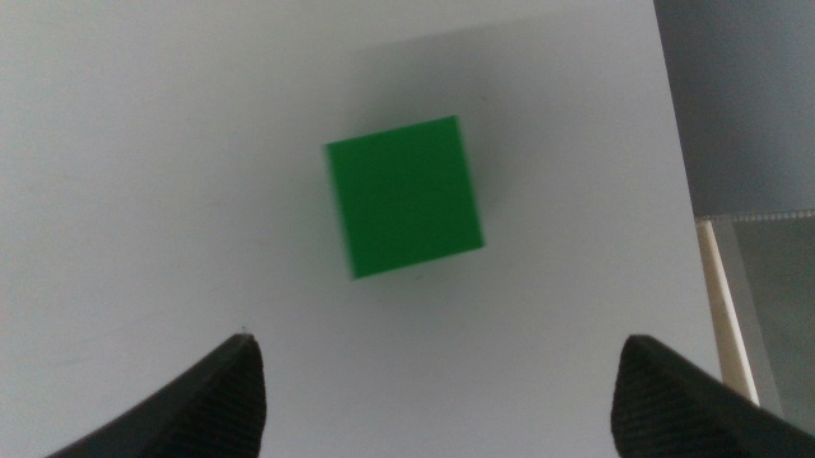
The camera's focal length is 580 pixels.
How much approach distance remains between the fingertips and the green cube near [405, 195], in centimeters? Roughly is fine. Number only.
10
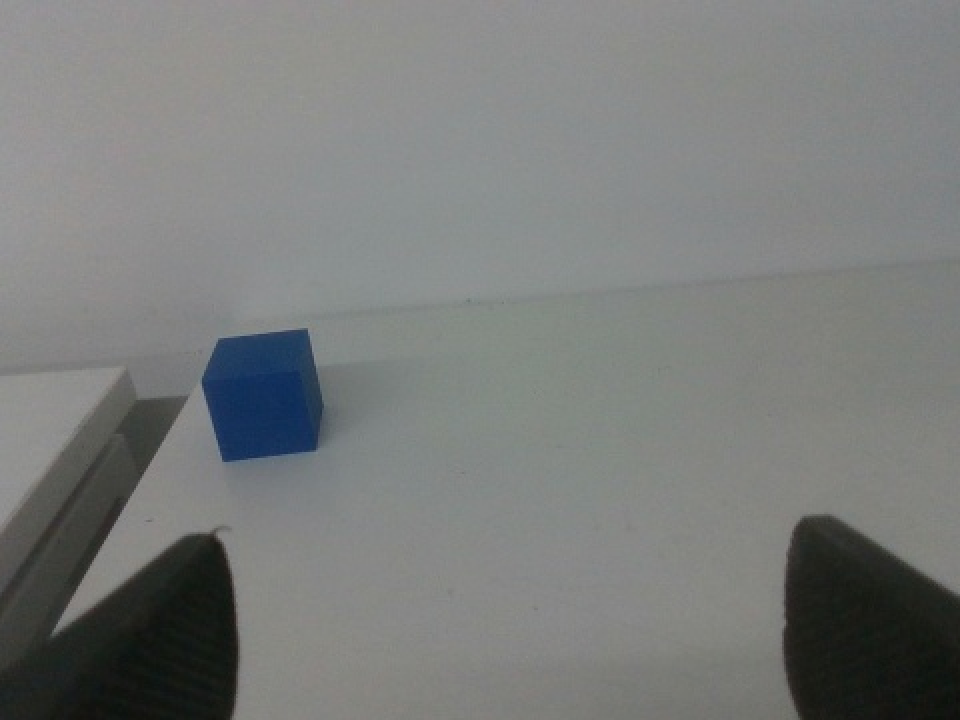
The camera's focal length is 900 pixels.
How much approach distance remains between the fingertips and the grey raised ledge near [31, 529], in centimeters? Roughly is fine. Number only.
30
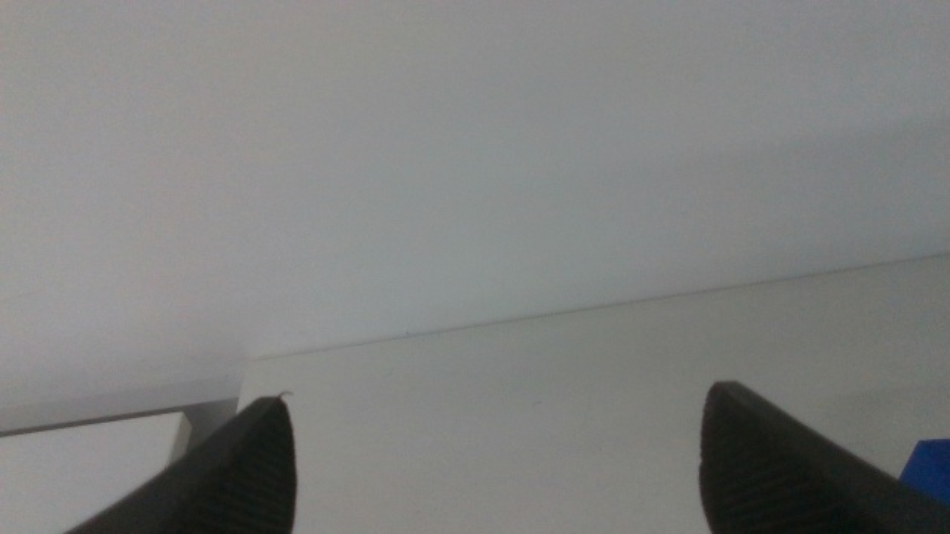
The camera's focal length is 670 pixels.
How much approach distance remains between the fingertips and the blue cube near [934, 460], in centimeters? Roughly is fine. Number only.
22
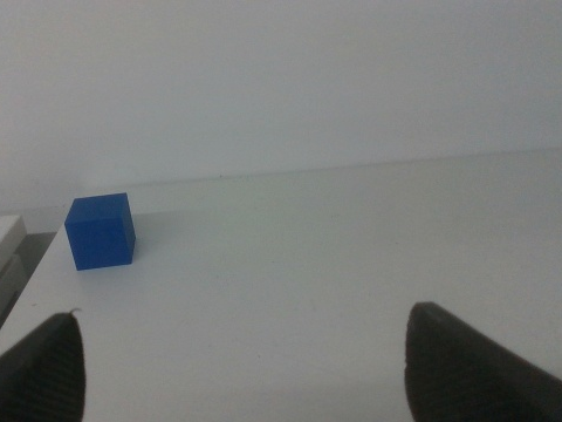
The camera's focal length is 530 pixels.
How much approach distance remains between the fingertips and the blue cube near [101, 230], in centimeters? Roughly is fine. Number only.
33
